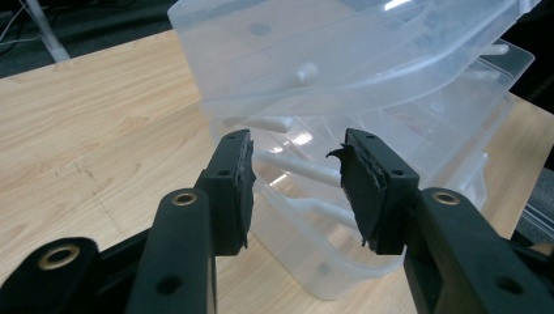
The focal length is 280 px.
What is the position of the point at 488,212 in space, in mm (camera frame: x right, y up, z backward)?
(261, -68, -348)

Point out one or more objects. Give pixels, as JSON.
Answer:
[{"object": "box", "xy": [365, 98]}]

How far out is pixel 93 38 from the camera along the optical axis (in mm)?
1565

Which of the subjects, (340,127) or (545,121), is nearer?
(340,127)

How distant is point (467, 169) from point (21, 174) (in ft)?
1.472

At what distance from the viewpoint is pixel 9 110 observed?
356 millimetres

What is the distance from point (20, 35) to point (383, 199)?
6.753 ft

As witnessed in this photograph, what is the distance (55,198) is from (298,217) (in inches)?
10.31

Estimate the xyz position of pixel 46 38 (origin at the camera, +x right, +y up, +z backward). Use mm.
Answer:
(-1121, 576, -1368)

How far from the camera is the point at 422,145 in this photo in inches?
15.27

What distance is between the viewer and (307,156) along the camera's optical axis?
1.191ft

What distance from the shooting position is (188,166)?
33.6 centimetres

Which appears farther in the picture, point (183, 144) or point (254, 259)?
point (183, 144)

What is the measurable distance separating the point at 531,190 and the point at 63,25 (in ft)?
7.002

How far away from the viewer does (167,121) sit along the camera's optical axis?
14.83 inches

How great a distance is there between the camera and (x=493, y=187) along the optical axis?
37.5 cm

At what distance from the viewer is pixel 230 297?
0.833 feet

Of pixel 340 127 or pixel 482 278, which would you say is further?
pixel 340 127
